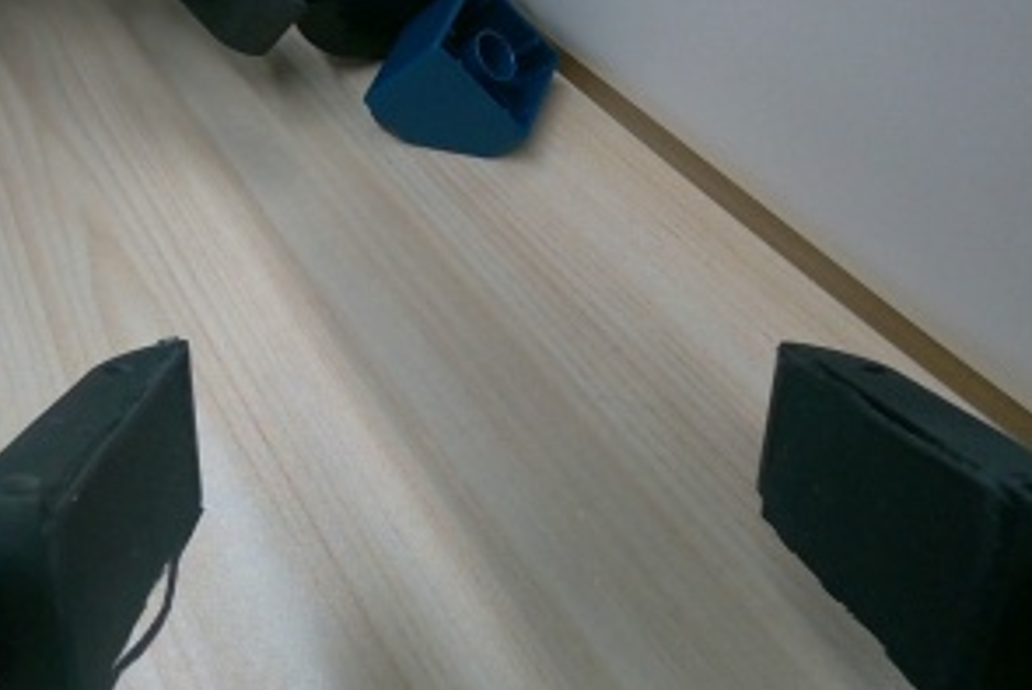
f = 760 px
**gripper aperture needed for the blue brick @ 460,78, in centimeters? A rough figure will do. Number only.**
4

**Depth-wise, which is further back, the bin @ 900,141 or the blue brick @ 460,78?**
blue brick

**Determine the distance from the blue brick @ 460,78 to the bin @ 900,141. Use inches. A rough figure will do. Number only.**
4

